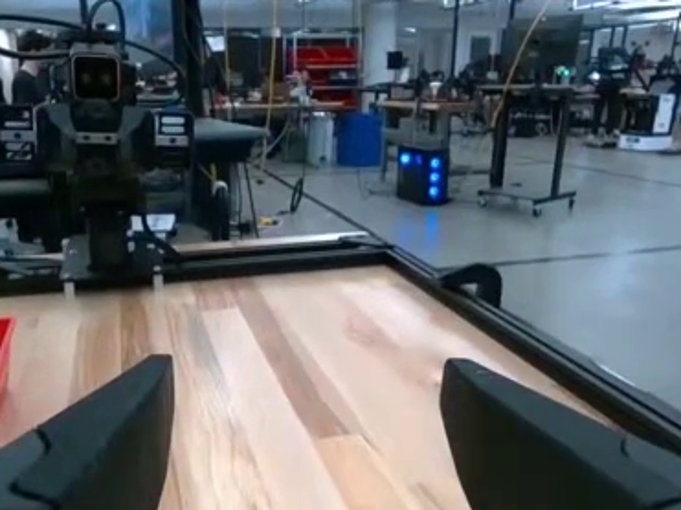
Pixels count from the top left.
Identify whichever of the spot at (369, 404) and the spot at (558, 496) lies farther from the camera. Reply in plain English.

The spot at (369, 404) sits farther back.

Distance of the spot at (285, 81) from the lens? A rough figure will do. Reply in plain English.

It's roughly 4.4 m from the lens.

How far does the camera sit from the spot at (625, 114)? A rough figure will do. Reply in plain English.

Somewhere near 5.1 m.

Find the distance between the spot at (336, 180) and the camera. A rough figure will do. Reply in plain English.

Roughly 4.6 m.

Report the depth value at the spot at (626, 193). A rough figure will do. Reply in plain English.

About 4.4 m from the camera.

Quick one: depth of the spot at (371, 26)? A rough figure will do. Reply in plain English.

4.6 m, roughly.

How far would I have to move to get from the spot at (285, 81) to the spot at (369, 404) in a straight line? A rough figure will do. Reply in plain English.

roughly 4.2 m

